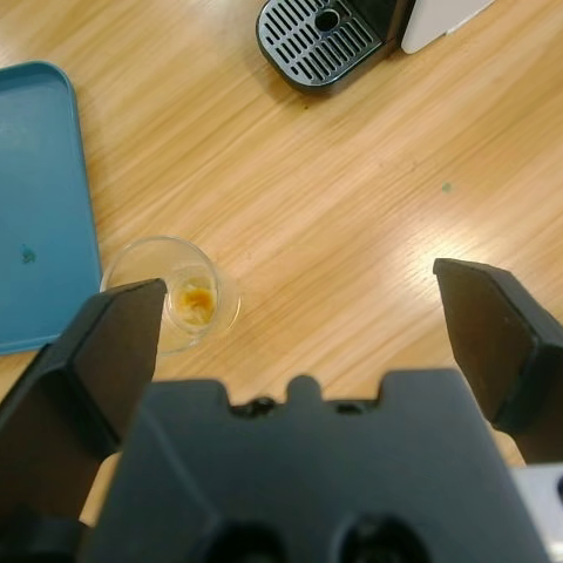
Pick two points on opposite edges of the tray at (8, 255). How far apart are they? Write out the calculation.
Physical size ≈ 24.1 cm
Edges: (8, 68), (8, 352)
Apparent size = 352 - 68 = 284 px
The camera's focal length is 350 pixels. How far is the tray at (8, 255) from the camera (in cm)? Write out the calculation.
Depth = focal length · physical size / apparent size = 350 · 24.1 / 284 = 29.7 cm
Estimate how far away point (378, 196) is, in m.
0.290
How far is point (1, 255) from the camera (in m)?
0.292
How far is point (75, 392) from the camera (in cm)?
7.7
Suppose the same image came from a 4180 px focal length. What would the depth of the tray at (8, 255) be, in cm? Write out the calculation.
Depth = focal length · physical size / apparent size = 4180 · 24.1 / 284 = 354.7 cm
